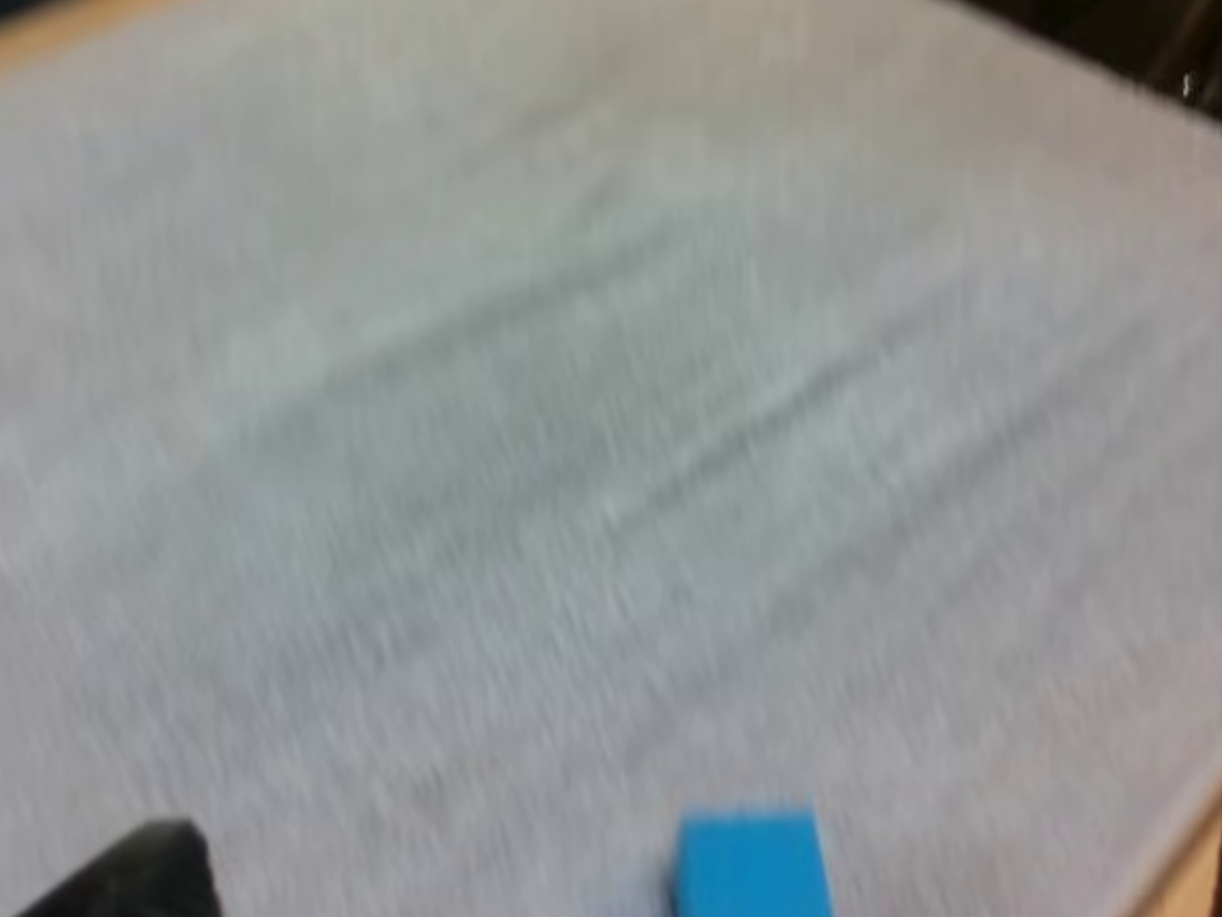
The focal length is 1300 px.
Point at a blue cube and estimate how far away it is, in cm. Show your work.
Pixel: (752, 898)
Endpoints: (675, 889), (827, 889)
Apparent size = 827 - 675 = 152 px
Physical size ~ 4.4 cm
Depth = focal length * physical size / apparent size = 1300 * 4.4 / 152 = 37.6 cm
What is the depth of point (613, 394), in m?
0.554
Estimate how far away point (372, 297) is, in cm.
58.5
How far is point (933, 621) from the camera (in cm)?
48.4
